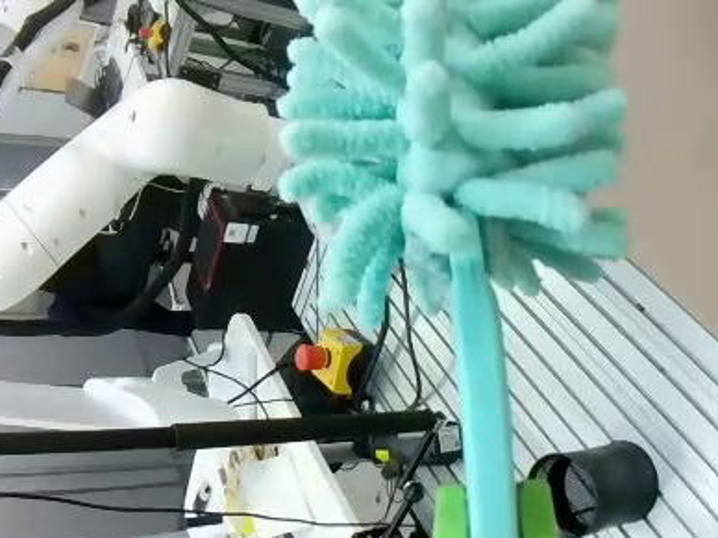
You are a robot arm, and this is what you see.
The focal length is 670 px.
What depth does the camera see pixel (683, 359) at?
1.8ft from the camera.
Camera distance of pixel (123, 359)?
It's roughly 11.6ft from the lens.
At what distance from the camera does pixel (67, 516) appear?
8.5ft from the camera.
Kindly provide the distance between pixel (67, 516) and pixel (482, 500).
I get 9.7ft.
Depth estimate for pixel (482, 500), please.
That's 0.4ft.
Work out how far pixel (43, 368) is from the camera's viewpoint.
Estimated at 10.7ft.
